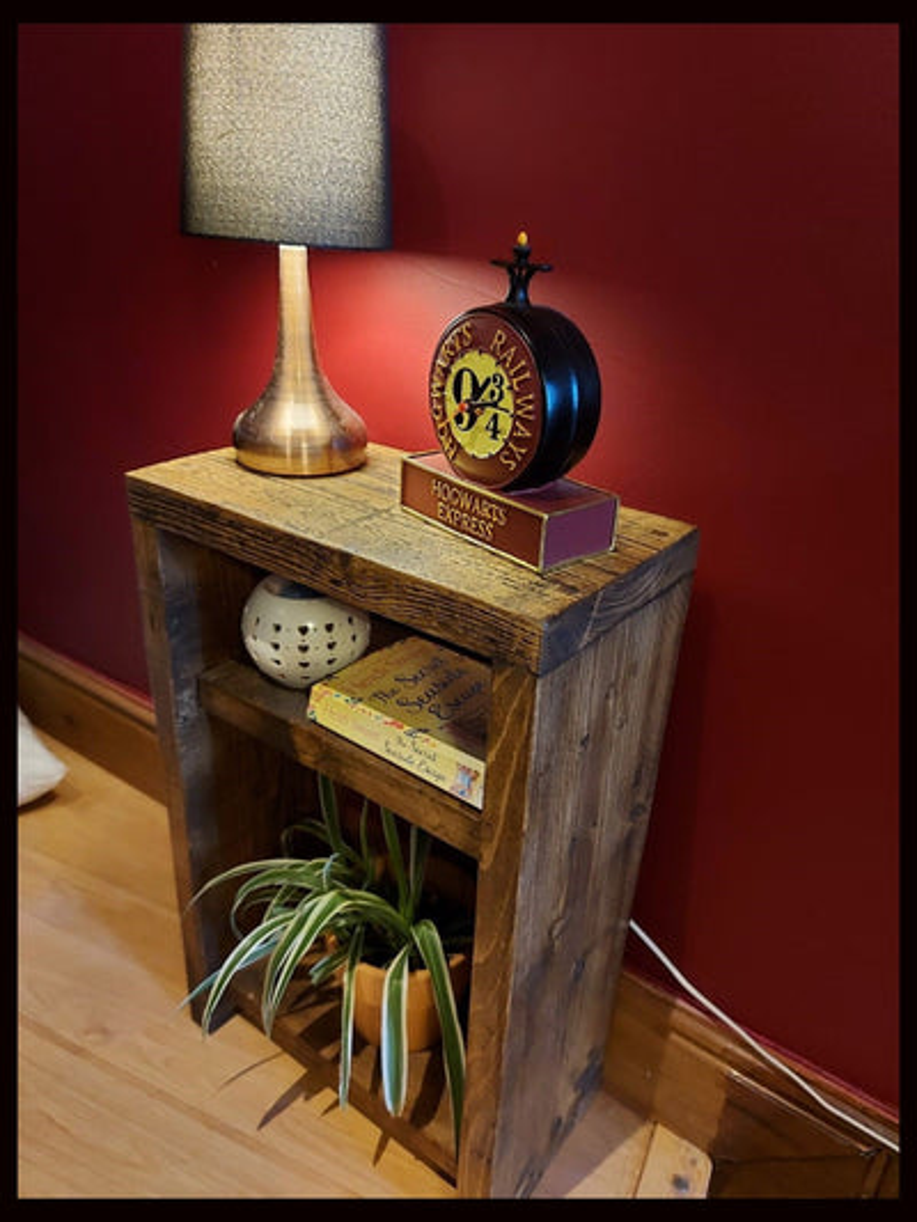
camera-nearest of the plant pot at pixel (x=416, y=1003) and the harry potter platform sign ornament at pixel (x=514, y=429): harry potter platform sign ornament
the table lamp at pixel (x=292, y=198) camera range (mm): 1013
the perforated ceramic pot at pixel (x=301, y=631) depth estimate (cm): 114
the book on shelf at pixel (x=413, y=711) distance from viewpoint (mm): 1081
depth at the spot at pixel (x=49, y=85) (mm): 1435
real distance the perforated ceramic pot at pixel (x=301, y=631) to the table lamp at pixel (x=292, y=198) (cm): 36
